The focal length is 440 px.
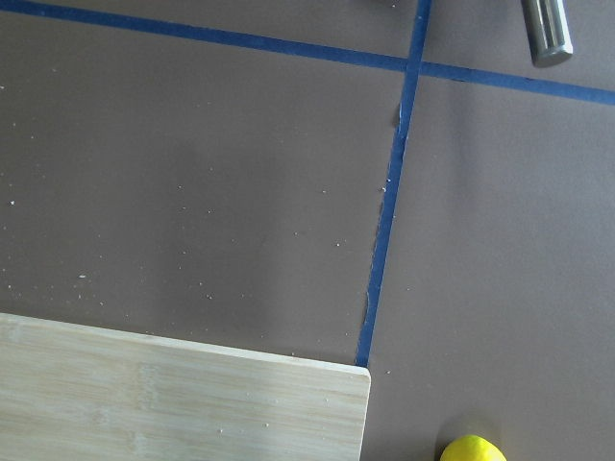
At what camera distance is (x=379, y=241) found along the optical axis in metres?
0.348

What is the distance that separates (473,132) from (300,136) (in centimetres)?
13.2

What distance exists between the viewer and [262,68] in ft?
1.118

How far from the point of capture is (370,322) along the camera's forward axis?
0.353 metres

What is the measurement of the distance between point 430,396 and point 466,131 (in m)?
0.211

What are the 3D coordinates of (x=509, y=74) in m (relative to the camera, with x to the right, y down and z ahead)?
(0.152, -0.117, 0.335)

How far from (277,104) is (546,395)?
0.313 meters

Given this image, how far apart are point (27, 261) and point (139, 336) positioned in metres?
0.111

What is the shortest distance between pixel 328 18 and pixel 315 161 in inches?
4.25

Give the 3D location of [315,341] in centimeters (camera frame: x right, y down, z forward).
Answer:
(0.6, 9.0, 35.5)

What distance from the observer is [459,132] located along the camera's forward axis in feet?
1.113

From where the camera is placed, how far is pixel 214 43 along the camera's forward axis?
1.117ft

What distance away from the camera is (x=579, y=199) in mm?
340

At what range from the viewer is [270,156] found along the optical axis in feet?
1.134

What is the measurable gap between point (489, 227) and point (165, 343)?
0.268 meters

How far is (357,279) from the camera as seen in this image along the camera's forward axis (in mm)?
350

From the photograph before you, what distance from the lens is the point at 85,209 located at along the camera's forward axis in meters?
0.354

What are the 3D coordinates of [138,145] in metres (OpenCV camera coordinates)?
(-0.133, -0.066, 0.349)
